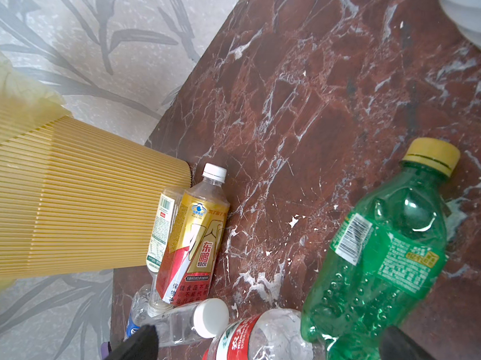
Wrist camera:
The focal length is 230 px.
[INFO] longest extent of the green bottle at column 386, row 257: 151 mm
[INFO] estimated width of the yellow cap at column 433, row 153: 17 mm
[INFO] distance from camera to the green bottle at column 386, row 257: 159 mm
